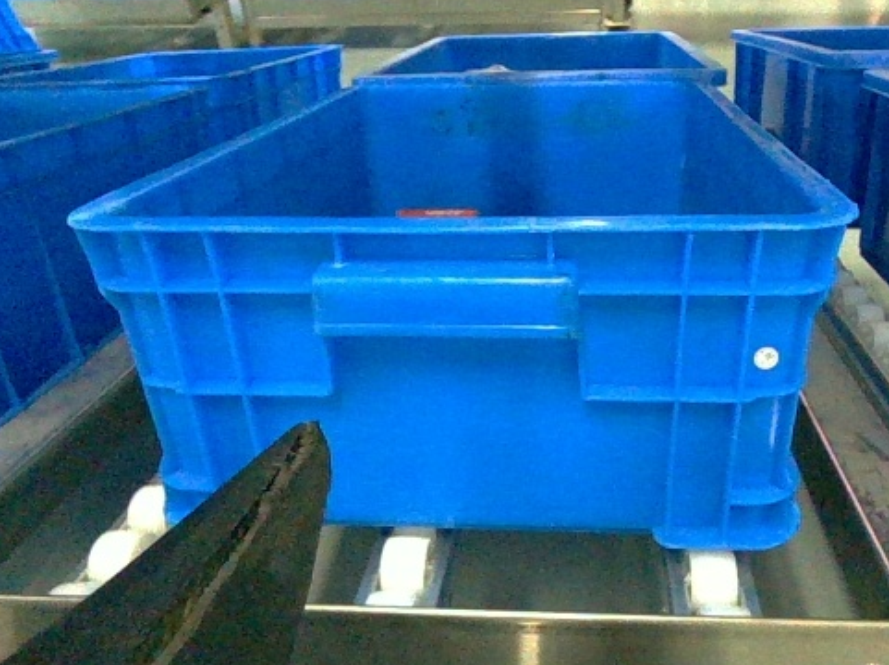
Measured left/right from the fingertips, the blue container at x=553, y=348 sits 2 millimetres left.
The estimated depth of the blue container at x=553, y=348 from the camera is 301 millimetres.
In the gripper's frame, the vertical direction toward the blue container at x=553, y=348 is down.
